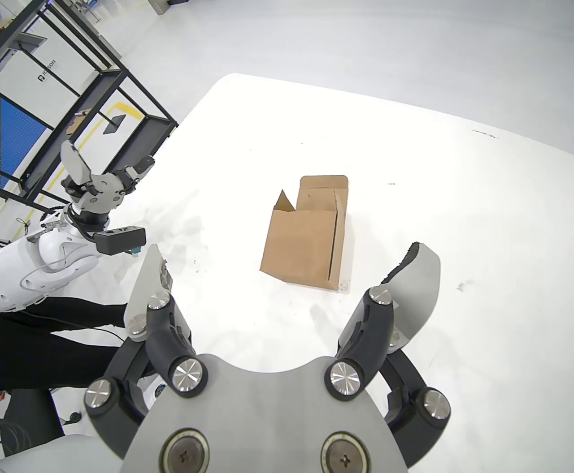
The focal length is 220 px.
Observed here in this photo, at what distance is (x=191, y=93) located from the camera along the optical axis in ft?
6.05

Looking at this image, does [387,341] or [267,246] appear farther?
[267,246]

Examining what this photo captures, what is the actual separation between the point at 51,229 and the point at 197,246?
8.77 inches

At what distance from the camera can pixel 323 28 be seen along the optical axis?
1564mm

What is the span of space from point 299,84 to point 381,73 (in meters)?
1.12

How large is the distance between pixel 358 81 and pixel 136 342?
1.60m

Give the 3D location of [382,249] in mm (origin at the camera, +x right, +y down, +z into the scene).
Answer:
(142, 26, 287)

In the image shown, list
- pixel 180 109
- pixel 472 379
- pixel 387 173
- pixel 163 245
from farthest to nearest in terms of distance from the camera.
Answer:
pixel 180 109
pixel 163 245
pixel 387 173
pixel 472 379

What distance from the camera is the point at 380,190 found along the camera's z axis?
31.7cm

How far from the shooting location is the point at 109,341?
3.871 feet

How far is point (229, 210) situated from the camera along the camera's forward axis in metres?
0.41

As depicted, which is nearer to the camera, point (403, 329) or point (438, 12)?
point (403, 329)

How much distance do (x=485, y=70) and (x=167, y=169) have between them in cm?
157.4

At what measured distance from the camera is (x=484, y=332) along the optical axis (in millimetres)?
215

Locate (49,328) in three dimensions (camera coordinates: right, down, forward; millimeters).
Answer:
(-790, 341, 701)

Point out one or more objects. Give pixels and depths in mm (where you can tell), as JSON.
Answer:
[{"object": "carton", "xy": [301, 246], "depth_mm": 251}, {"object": "black metal rack", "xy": [89, 67]}]

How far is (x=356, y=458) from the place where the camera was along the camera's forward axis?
1.68 inches

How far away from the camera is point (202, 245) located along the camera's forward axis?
0.41 meters
